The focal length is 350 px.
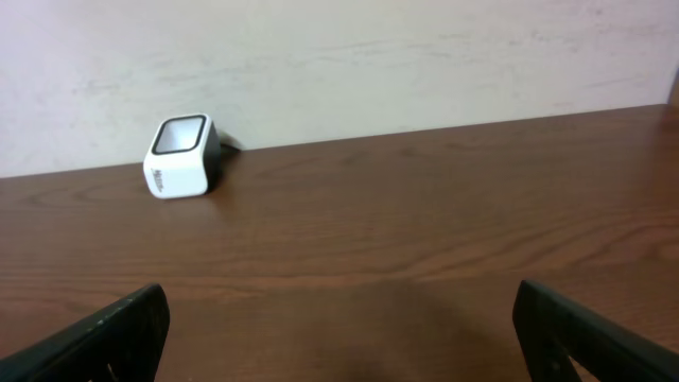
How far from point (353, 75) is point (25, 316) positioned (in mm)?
499

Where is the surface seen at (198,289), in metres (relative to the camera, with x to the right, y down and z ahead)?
(-0.135, 0.098, 0.337)

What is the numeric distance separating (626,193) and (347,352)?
0.355m

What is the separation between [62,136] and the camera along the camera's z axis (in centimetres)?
60.8

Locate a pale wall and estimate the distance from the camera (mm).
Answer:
[371, 53], 529 mm

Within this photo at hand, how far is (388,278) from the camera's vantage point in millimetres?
317

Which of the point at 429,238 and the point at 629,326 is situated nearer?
the point at 629,326

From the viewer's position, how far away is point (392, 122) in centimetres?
58.6

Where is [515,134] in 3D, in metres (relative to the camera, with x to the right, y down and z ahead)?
(0.281, -0.087, 0.539)

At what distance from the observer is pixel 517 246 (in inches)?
13.01

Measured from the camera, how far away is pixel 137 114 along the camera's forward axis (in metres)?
0.585

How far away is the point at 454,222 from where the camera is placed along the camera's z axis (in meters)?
0.374

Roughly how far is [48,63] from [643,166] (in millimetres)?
865

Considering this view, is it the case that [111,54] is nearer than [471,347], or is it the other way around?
[471,347]

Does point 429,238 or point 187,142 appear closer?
point 429,238

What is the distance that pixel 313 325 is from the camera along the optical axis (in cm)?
28.4

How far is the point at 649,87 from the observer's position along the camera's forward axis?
1.804 feet

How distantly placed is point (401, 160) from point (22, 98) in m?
0.638
